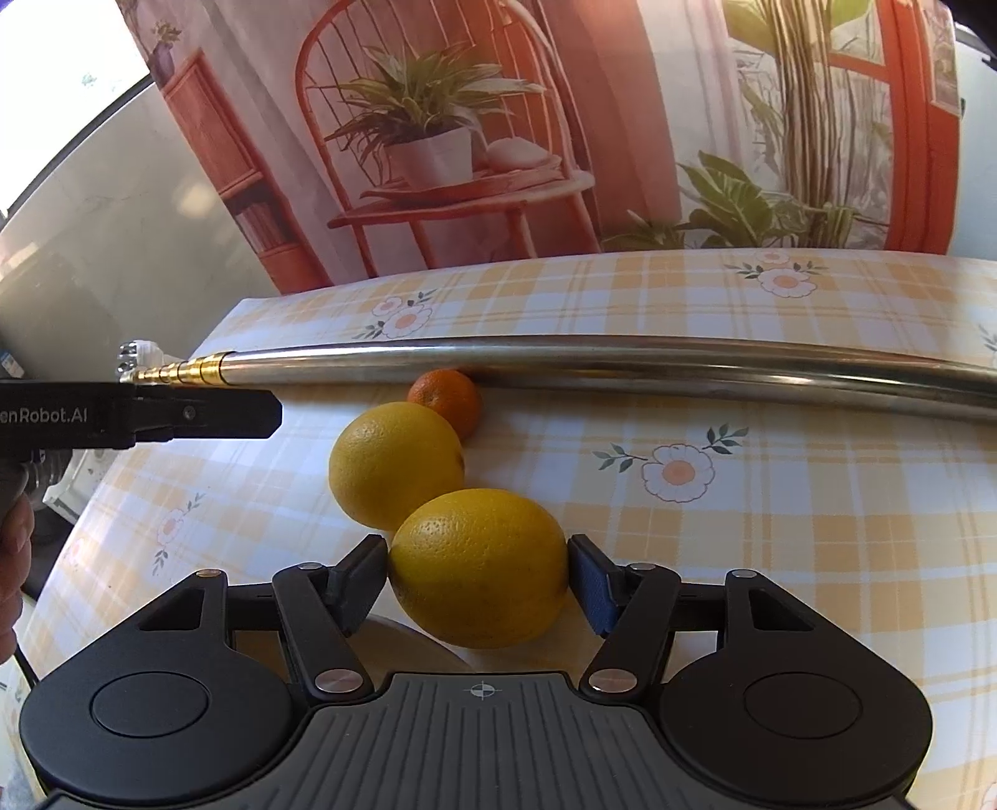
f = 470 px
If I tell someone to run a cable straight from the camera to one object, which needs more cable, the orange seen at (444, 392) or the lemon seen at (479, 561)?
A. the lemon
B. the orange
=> B.
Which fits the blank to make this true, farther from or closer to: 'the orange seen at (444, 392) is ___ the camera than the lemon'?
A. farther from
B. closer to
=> A.
